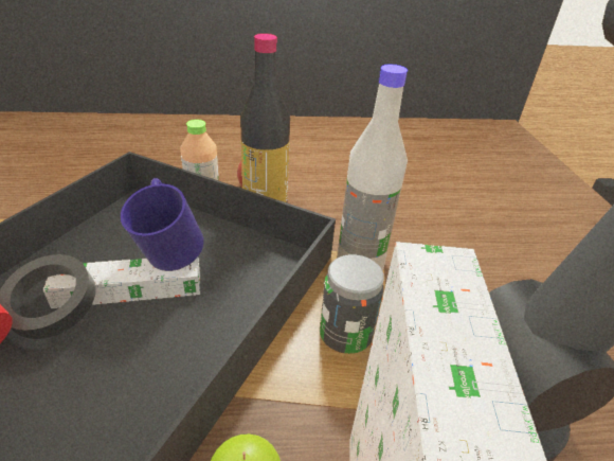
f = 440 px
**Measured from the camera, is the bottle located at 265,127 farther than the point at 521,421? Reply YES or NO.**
YES

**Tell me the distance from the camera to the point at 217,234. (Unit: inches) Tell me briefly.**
Roughly 29 in from the viewpoint.

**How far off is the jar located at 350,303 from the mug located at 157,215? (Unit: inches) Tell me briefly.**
Estimated: 12 in.

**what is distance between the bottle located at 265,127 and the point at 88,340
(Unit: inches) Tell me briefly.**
Around 14 in, point to point.

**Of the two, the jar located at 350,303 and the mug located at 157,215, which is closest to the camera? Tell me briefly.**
The closer one is the jar.

